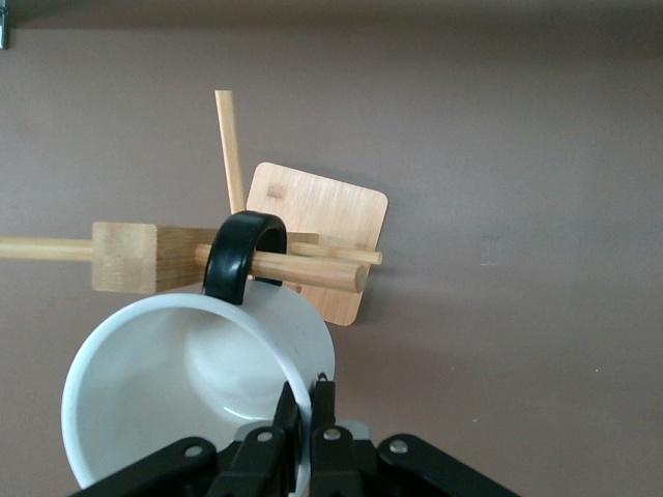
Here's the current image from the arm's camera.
the cup located at <196, 382> vs the wooden peg located at <311, 270> nearer	The wooden peg
distance from camera to the spot at pixel <438, 17>	0.454 metres
spatial distance the spot at pixel <238, 45> to the cup located at <196, 382>	0.424 metres
distance from camera to the spot at pixel <502, 162>	0.447 metres
the spot at pixel <119, 104> depth (from camera)	0.503 metres
the spot at pixel <312, 368> depth (from camera)	0.156 metres
